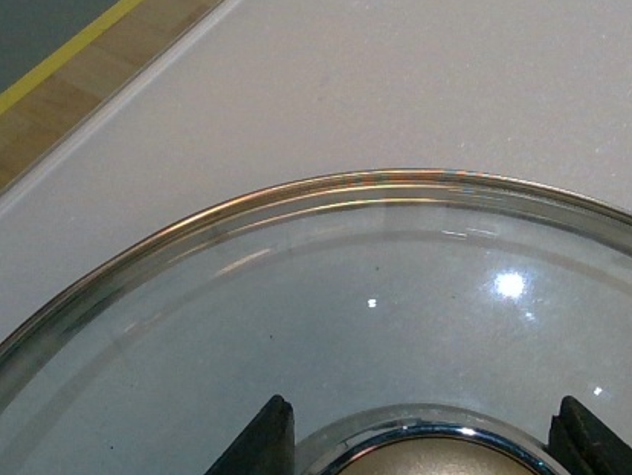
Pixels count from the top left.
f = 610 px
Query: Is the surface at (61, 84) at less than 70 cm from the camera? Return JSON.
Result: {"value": false}
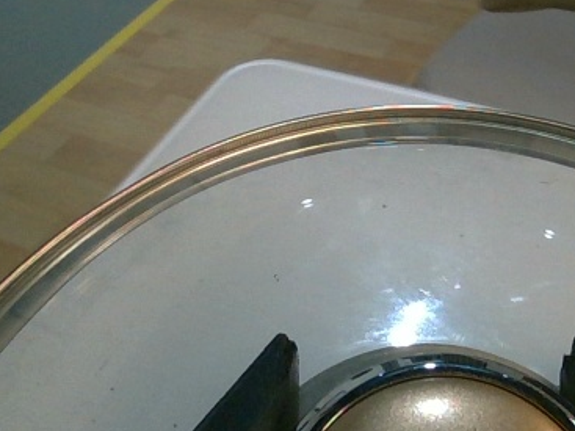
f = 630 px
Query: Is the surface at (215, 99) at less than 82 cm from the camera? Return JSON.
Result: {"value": true}
